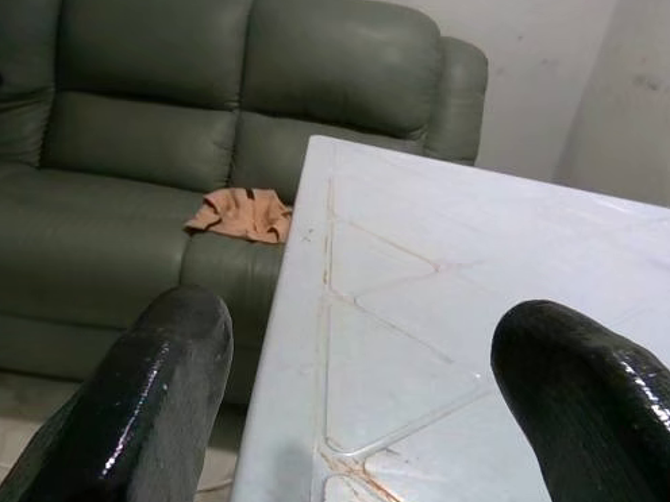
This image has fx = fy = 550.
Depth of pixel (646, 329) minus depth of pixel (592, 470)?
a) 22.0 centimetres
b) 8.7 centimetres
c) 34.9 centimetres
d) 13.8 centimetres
c
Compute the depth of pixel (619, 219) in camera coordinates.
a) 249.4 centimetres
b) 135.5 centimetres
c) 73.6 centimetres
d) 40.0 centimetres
c
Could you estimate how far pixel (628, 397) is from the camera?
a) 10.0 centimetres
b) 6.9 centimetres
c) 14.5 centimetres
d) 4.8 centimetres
b
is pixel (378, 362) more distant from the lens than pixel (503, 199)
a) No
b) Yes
a
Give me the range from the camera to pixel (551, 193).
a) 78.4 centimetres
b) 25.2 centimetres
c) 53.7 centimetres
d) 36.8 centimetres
a
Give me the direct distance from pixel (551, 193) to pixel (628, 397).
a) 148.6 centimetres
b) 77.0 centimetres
b
